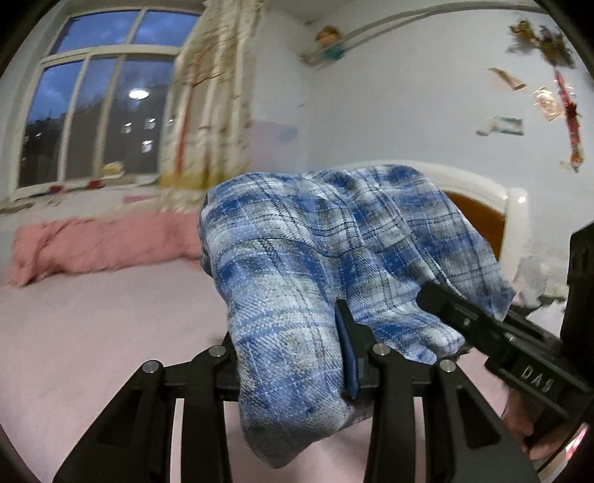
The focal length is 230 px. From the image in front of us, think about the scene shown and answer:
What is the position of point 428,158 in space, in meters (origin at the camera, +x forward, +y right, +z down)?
(0.966, 0.687, -0.464)

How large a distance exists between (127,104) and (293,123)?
1219 millimetres

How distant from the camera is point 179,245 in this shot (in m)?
0.961

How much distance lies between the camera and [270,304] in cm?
8.6

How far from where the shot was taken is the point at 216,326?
1.731 feet

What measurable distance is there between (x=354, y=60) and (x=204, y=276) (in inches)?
67.20

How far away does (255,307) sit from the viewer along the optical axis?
85mm

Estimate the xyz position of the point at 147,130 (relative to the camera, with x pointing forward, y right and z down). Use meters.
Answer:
(1.073, -0.926, -0.743)

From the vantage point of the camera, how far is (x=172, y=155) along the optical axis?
100.7cm

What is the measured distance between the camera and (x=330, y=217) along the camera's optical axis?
135mm

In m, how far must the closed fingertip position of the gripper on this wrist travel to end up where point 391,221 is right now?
0.082

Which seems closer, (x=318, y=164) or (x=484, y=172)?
(x=484, y=172)

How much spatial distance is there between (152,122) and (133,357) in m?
1.380

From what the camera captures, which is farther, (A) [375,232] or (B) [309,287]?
(A) [375,232]

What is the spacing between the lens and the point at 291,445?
0.062 metres

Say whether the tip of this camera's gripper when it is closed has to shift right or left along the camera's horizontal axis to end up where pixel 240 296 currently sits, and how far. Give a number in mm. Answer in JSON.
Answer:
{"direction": "left", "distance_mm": 22}

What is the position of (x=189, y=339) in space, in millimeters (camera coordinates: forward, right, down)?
(458, -243, 211)

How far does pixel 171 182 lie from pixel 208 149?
0.864 ft

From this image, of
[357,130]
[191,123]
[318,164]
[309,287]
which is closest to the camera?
[309,287]

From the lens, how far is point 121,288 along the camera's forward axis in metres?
0.616

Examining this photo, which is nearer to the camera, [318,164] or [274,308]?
[274,308]

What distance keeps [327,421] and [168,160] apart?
127.8 cm

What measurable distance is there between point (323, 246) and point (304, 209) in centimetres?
2.5

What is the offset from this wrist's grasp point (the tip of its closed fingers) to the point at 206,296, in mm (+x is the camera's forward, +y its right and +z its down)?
(550, -283, 119)

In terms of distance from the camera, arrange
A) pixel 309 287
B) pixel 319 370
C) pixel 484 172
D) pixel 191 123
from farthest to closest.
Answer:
pixel 191 123 → pixel 484 172 → pixel 309 287 → pixel 319 370

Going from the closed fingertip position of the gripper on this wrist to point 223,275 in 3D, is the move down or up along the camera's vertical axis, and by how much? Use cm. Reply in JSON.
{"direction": "up", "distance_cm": 2.2}

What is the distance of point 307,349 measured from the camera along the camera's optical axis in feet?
0.254
